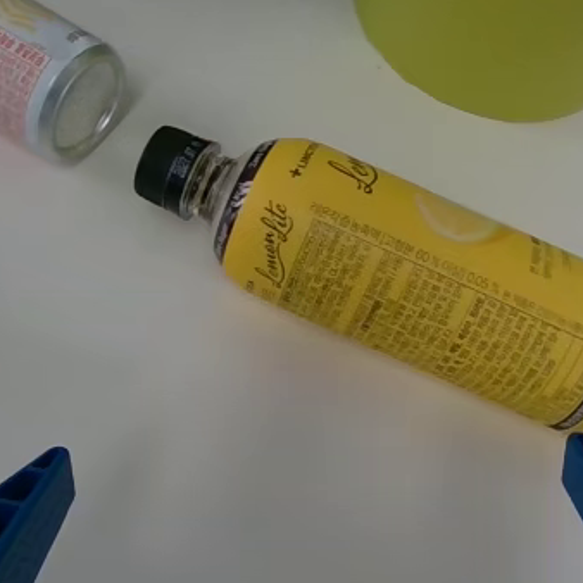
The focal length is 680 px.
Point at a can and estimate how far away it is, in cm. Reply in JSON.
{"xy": [19, 68], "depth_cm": 24.8}
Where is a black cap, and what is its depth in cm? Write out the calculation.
Location: (166, 168)
Opposite edges: (155, 203), (184, 131)
Size in pixels = √((184 - 155)² + (203 - 131)²) = 78 px
Real size ≈ 2.9 cm
Distance = focal length × real size / size in pixels = 680 × 2.9 / 78 = 25.3 cm
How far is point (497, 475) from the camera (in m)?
0.262
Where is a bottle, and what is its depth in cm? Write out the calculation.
Location: (364, 252)
Opposite edges: (374, 349), (441, 198)
Size in pixels = √((441 - 374)² + (349 - 198)²) = 165 px
Real size ≈ 5.9 cm
Distance = focal length × real size / size in pixels = 680 × 5.9 / 165 = 24.3 cm
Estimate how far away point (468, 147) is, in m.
0.338
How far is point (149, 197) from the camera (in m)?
0.254
